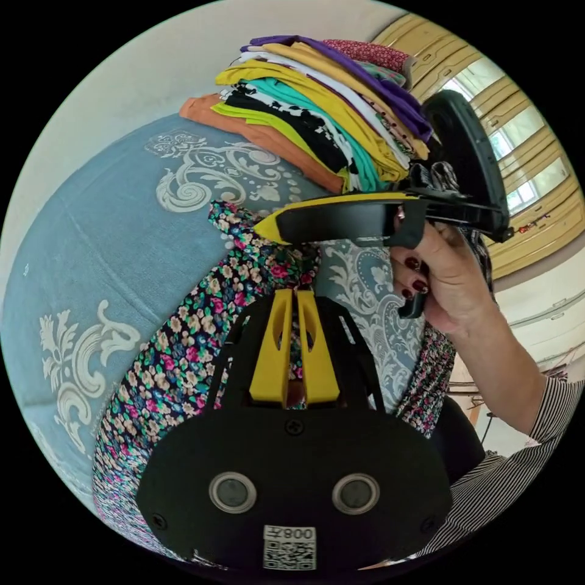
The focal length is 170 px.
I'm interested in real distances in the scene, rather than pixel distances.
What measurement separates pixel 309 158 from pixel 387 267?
0.852ft

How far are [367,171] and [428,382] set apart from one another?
0.422 meters

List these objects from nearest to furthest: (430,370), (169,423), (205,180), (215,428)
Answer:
(215,428)
(169,423)
(205,180)
(430,370)

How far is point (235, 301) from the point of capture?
0.621 ft

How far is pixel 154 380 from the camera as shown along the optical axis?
133 millimetres

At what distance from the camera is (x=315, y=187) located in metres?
0.297

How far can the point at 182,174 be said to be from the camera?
7.98 inches

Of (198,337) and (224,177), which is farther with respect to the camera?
(224,177)

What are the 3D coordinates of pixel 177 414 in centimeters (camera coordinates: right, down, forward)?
(-12.7, 12.7, 13.4)

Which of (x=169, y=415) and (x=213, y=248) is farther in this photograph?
(x=213, y=248)

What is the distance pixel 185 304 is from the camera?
6.47 inches

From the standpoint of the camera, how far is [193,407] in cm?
14.3

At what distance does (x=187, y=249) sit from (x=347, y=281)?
0.230m

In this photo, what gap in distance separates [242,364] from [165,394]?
15.0cm

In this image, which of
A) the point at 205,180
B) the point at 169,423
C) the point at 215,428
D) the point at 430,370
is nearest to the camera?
the point at 215,428

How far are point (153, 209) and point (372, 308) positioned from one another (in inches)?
14.61

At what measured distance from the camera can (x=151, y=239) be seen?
6.64 inches

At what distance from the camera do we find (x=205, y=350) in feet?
0.537

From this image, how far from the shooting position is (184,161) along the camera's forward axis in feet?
0.685

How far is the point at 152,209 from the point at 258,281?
7.64 inches

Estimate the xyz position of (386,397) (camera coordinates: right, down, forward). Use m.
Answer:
(0.152, 0.164, 0.234)

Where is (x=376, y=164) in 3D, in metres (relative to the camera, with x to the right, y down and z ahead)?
(0.138, -0.223, 0.217)

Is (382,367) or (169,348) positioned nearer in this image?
(169,348)
